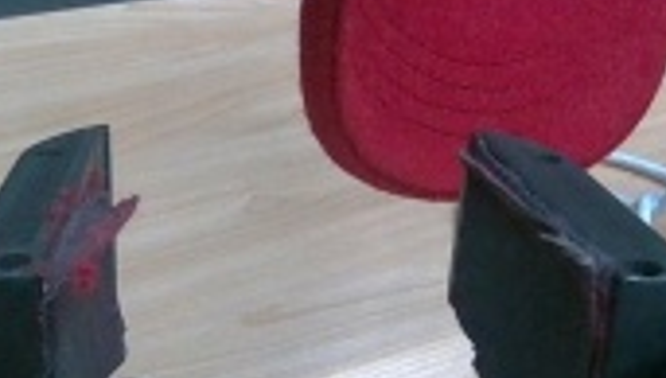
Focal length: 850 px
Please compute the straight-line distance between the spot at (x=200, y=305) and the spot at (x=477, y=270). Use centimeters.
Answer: 22.2
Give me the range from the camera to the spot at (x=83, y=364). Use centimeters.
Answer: 8.1
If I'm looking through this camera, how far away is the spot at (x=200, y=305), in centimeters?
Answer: 31.2
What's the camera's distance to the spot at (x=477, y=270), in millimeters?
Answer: 103
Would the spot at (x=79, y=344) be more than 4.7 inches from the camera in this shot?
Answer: No
